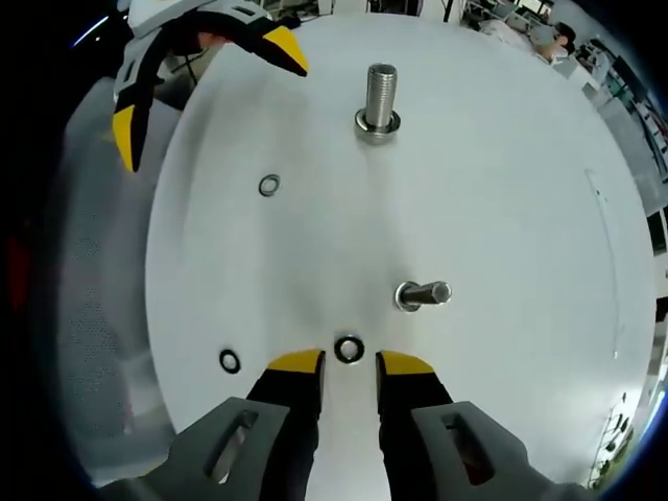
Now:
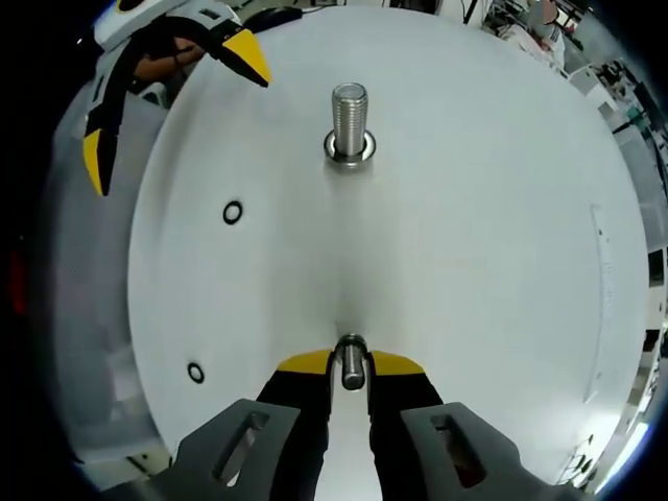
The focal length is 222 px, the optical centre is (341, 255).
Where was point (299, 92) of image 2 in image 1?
[317, 84]
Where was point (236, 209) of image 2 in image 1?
[272, 182]
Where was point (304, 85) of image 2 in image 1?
[320, 78]
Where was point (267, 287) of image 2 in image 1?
[312, 250]
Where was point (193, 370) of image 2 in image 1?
[226, 358]
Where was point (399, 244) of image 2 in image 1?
[432, 201]
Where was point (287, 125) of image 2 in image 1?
[312, 110]
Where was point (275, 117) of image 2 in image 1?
[298, 105]
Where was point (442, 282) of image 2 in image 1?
[474, 232]
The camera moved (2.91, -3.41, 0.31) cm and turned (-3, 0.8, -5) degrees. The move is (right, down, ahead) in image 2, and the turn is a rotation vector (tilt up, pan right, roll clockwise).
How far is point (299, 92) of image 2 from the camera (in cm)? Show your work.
In image 1: (317, 84)
Lens distortion: too large to triangulate
Depth ≈ 16.8 cm
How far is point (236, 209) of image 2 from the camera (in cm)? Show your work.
In image 1: (272, 182)
Lens distortion: too large to triangulate
Depth ≈ 15.2 cm
